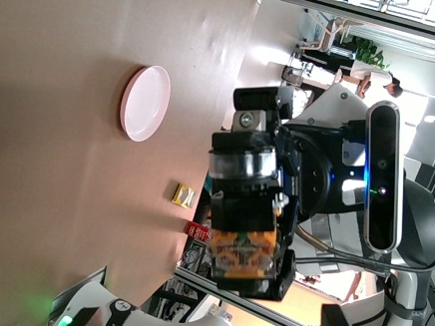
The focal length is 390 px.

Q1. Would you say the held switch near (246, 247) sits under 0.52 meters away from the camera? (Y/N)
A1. Y.

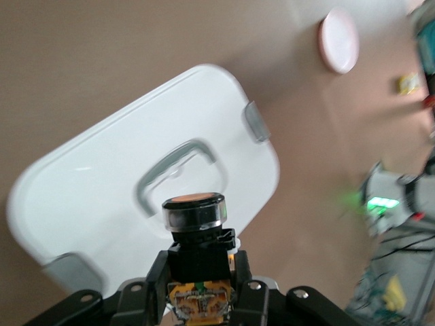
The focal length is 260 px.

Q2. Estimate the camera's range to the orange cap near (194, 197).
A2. 0.159 meters.

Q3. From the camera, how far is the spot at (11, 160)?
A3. 0.369 meters.

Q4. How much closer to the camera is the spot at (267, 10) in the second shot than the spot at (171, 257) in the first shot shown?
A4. 0.927 meters.

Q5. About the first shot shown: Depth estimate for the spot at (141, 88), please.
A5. 0.926 meters.

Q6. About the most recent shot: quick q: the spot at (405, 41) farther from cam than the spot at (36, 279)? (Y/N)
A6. Y.

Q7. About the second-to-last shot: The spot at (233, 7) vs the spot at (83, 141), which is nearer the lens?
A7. The spot at (83, 141).

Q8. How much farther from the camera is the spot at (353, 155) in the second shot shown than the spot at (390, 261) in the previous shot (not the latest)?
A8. 0.560 meters.

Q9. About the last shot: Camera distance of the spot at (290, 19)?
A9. 0.714 meters.

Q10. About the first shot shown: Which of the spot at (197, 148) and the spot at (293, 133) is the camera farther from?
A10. The spot at (197, 148).

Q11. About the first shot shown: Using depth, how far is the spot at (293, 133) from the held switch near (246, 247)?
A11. 0.118 meters.

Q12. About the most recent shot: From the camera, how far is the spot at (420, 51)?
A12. 1.272 meters.

